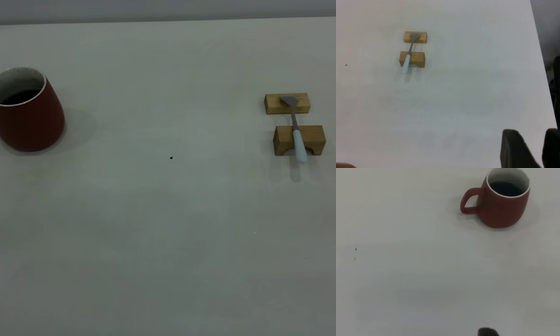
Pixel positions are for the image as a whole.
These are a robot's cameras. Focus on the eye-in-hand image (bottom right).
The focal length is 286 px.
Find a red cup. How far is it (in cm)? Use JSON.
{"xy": [501, 200], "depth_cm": 50.1}
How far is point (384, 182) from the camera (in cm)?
63.2
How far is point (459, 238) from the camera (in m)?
0.567
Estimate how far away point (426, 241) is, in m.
0.565
